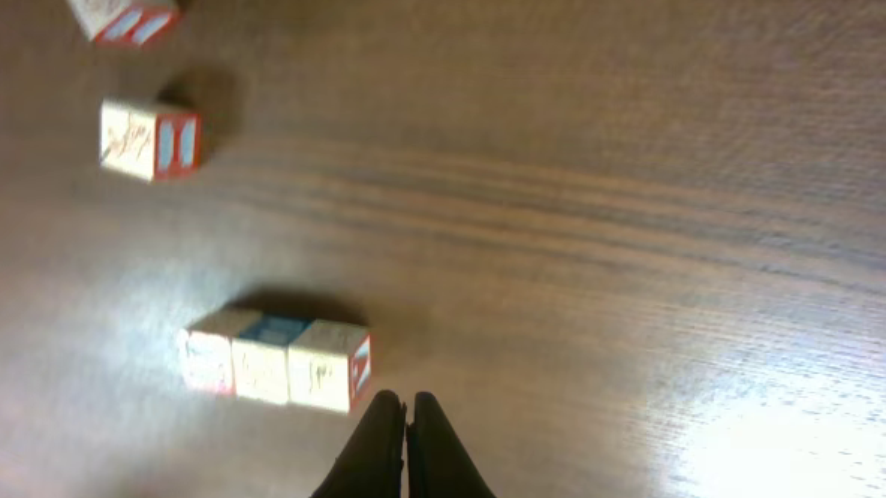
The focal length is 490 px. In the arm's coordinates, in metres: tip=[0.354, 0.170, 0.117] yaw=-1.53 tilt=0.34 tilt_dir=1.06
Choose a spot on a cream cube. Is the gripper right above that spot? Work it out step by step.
Cream cube: pixel (328, 356)
Going straight down, the gripper lands at: (488, 247)
Gap right in the picture ≈ -0.064 m
Gap up in the picture ≈ -0.048 m
Picture right, in the arm's axes = (cos(yaw), sin(yaw)) = (cos(-1.53), sin(-1.53)) = (0.041, -0.999)
Picture up, in the arm's axes = (-sin(yaw), cos(yaw)) = (0.999, 0.041)
Move = gap right * picture right + gap up * picture up = -0.064 * (0.041, -0.999) + (-0.048) * (0.999, 0.041) = (-0.051, 0.062) m
Goal = tip + move = (0.354, 0.170) + (-0.051, 0.062) = (0.303, 0.232) m
Distance to move = sqrt((-0.051)^2 + 0.062^2) = 0.080 m
Lined up (within 0.02 m)? 0.080 >= 0.02, so no
